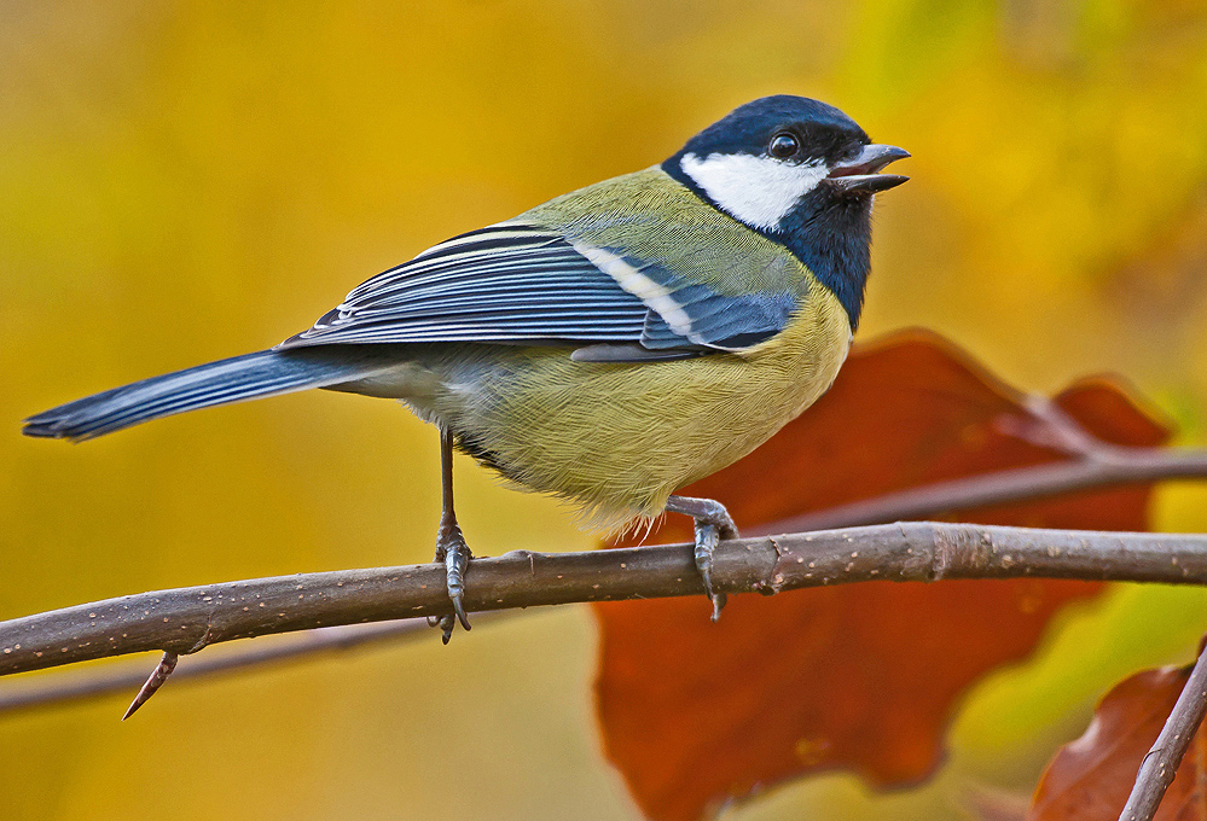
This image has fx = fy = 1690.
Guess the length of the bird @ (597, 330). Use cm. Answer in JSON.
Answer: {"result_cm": 13.8}
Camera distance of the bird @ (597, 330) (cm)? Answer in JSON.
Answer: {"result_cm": 25.3}
